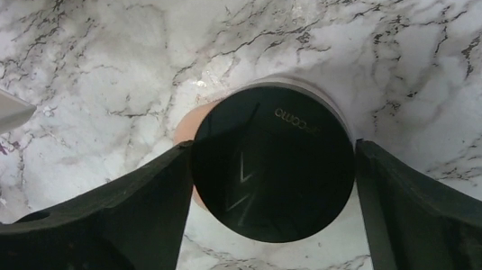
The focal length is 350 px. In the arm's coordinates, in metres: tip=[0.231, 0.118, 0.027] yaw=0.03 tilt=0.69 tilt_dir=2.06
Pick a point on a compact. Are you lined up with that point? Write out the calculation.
Compact: at (271, 174)
Where the gripper would land, going straight down: (277, 150)
Gap right in the picture ≈ 0.005 m
Gap up in the picture ≈ -0.003 m
Picture right, in the arm's axes = (cos(yaw), sin(yaw)) = (cos(0.03), sin(0.03)) = (1.000, 0.030)
Picture up, in the arm's axes = (-sin(yaw), cos(yaw)) = (-0.030, 1.000)
Move = gap right * picture right + gap up * picture up = 0.005 * (1.000, 0.030) + (-0.003) * (-0.030, 1.000) = (0.005, -0.003) m
New position = tip + move = (0.231, 0.118) + (0.005, -0.003) = (0.236, 0.115) m
Distance to move = sqrt(0.005^2 + (-0.003)^2) = 0.006 m
Lined up (within 0.02 m)? 0.006 < 0.02, so yes
